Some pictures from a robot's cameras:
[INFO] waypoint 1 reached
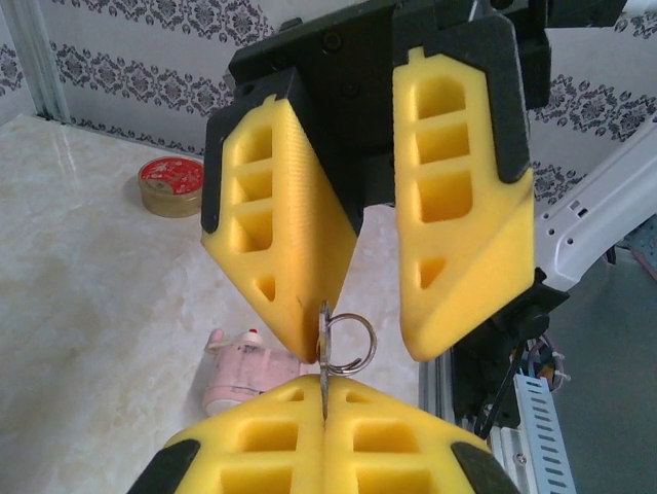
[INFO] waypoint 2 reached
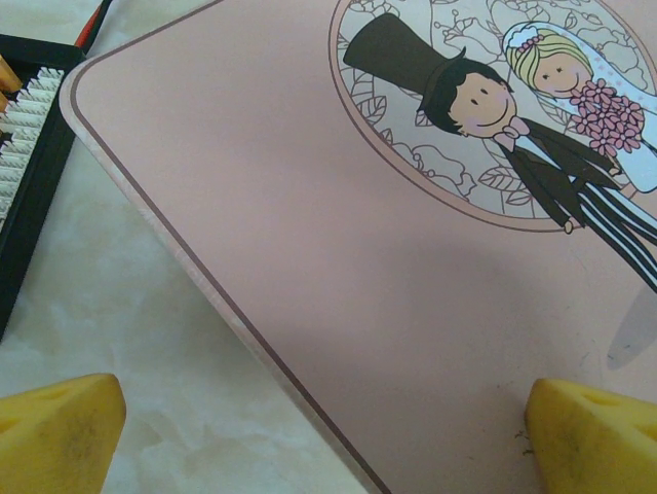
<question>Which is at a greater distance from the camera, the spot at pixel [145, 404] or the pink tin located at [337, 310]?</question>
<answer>The spot at pixel [145, 404].</answer>
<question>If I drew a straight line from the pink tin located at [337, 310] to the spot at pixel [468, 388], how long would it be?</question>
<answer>Approximately 3.8 cm.</answer>
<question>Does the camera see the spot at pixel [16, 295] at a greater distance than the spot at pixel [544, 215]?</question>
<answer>Yes.</answer>
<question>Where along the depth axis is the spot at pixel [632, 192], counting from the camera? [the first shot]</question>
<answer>Approximately 33.3 cm.</answer>
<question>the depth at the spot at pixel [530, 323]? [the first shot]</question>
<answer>Approximately 39.0 cm.</answer>
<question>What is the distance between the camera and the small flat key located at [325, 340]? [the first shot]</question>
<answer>Approximately 9.3 cm.</answer>
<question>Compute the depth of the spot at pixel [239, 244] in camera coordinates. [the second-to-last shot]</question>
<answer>Approximately 10.0 cm.</answer>
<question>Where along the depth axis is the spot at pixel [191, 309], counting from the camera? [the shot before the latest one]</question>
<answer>Approximately 46.9 cm.</answer>
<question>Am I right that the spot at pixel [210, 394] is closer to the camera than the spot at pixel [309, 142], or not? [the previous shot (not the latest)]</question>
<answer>No.</answer>
